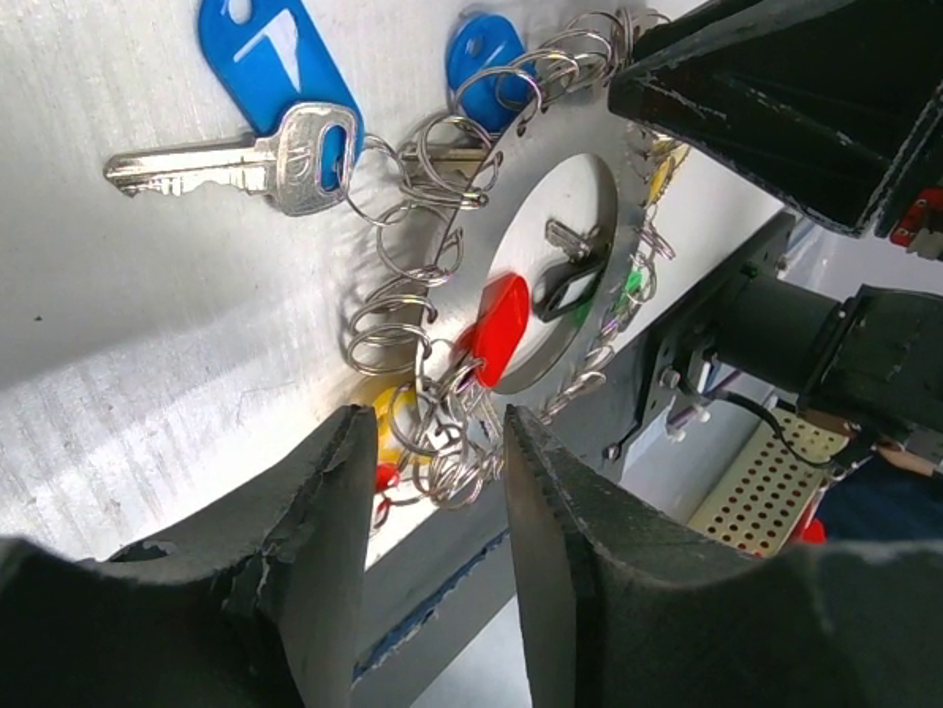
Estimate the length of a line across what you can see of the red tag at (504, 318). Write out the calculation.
Physical span: about 3.8 cm
Edges: (480, 382), (521, 277)
Apparent span = sqrt((521 - 480)^2 + (382 - 277)^2) = 113 px
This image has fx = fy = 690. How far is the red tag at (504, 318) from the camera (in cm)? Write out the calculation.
Distance from the camera = focal length * physical span / apparent span = 690 * 3.8 / 113 = 23.2 cm
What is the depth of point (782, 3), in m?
0.156
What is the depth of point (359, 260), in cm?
18.4
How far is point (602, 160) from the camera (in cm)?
23.6
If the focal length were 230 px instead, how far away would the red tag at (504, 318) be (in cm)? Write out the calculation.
Distance from the camera = focal length * physical span / apparent span = 230 * 3.8 / 113 = 7.7 cm
